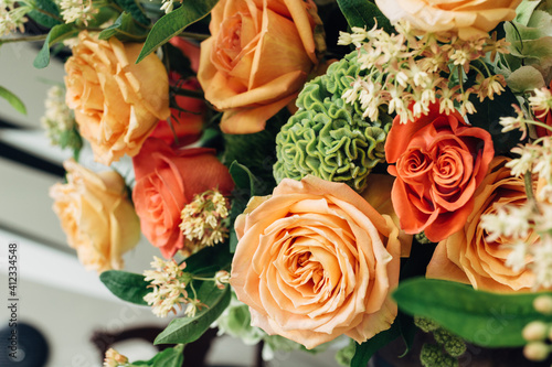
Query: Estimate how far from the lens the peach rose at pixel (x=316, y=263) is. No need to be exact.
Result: The camera depth at the peach rose at pixel (x=316, y=263) is 36cm.
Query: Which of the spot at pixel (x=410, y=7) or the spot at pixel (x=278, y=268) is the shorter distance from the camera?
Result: Weighing the spot at pixel (x=410, y=7) against the spot at pixel (x=278, y=268) for camera distance, the nearer is the spot at pixel (x=410, y=7).
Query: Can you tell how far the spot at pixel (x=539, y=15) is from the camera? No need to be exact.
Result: The depth of the spot at pixel (x=539, y=15) is 34cm.
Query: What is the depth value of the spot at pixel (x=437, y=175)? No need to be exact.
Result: The distance between the lens and the spot at pixel (x=437, y=175) is 33cm.
